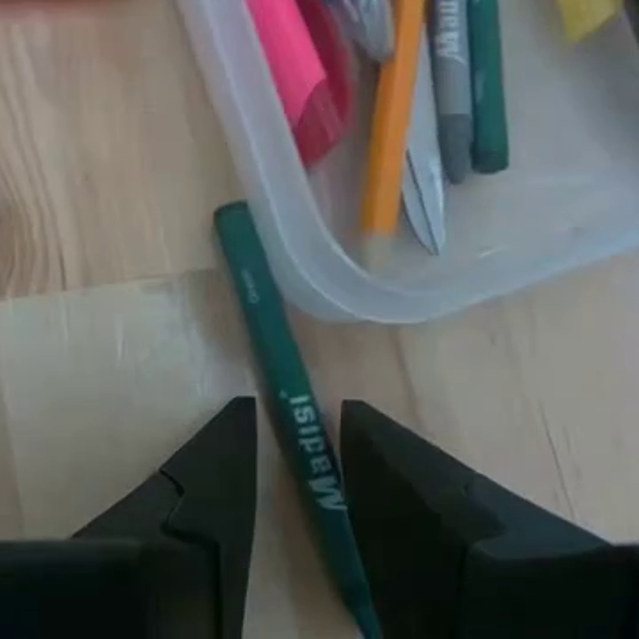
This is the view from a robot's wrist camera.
If the image were flipped left-to-right, on which side of the dark green crayon at column 302, row 435 would the grey crayon at column 451, row 29 be, left or right? Answer: Left
Counting the dark green crayon at column 302, row 435 and the grey crayon at column 451, row 29, how many lie further left in the image than the grey crayon at column 451, row 29: none or one? Answer: One
